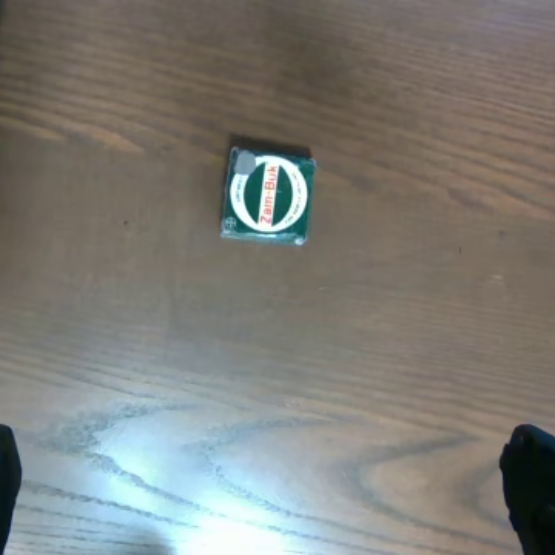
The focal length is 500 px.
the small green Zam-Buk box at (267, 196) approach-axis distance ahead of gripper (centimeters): 28
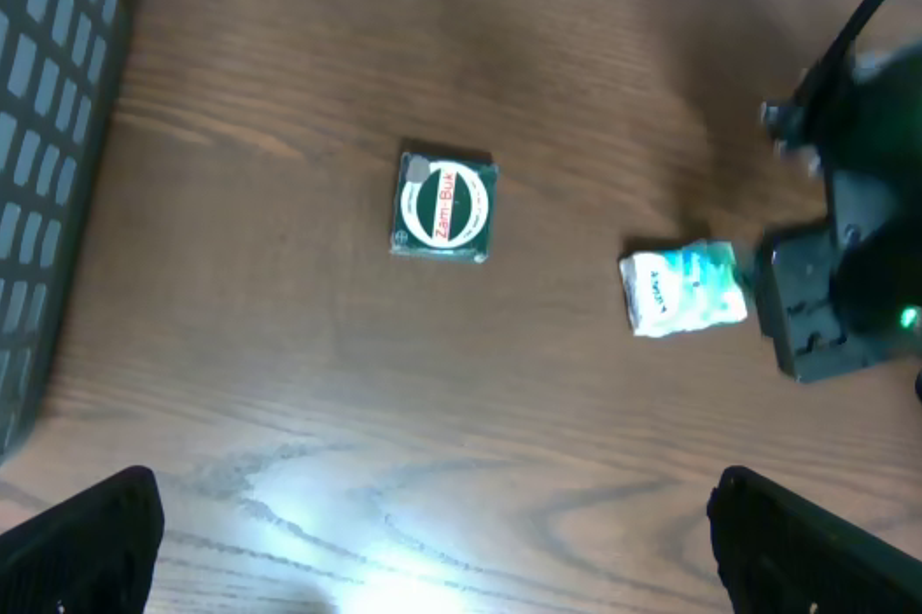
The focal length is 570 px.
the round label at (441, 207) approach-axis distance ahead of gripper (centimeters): 28
